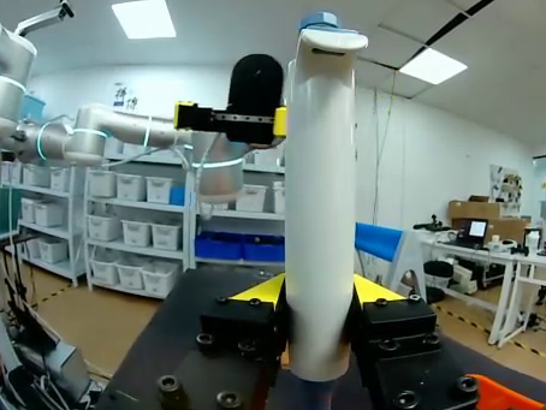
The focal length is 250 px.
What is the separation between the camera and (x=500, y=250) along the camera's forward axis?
1281 mm

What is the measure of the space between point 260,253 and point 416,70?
8.301 feet

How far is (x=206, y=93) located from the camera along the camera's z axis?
8.781 ft

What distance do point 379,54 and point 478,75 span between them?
124.7cm

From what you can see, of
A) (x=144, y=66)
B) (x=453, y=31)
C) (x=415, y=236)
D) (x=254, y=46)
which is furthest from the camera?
(x=144, y=66)

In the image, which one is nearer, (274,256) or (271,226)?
(274,256)

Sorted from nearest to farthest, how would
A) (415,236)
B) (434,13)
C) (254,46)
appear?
(415,236)
(434,13)
(254,46)

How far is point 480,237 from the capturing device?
5.514 ft

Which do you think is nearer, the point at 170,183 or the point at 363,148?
the point at 170,183

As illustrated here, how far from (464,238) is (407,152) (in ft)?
4.929

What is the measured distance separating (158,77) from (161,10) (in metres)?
1.087

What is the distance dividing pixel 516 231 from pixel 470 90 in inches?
81.73

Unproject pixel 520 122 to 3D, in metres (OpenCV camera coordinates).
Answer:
(4.141, -1.370, 2.593)

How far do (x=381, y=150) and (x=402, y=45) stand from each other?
4.530ft

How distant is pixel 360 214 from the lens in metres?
2.849

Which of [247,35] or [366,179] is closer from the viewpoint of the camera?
[247,35]

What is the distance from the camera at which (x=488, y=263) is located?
240.3cm

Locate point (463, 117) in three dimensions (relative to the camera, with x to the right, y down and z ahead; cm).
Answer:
(303.6, -140.8, 307.2)

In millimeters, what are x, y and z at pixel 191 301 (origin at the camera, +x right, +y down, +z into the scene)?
(-253, 288, 702)

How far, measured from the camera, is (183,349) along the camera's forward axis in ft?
1.461

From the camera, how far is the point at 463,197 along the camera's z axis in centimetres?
306.7

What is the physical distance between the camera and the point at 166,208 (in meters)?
2.164

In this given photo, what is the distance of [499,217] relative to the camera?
2.820 meters
